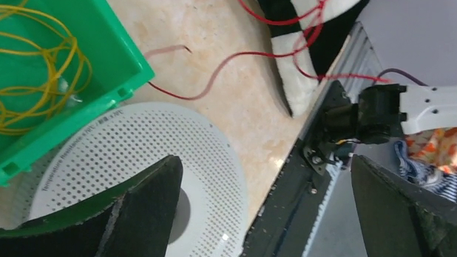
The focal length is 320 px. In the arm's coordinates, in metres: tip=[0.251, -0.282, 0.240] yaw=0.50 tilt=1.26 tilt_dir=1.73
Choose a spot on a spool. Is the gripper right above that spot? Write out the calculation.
Spool: at (198, 156)
Where the gripper would land: (98, 180)
Error right in the picture ≈ 0.069 m
Error up in the picture ≈ 0.024 m
Picture right, in the arm's axes = (cos(yaw), sin(yaw)) = (cos(0.50), sin(0.50)) = (0.878, 0.479)
Picture up, in the arm's axes = (-sin(yaw), cos(yaw)) = (-0.479, 0.878)
Move = error right × picture right + error up × picture up = 0.069 × (0.878, 0.479) + 0.024 × (-0.479, 0.878) = (0.049, 0.054) m
New position = tip + move = (0.251, -0.282) + (0.049, 0.054) = (0.300, -0.228) m
Distance to move = √(0.049² + 0.054²) = 0.073 m
Lined up (within 0.02 m)? 0.073 ≥ 0.02, so no
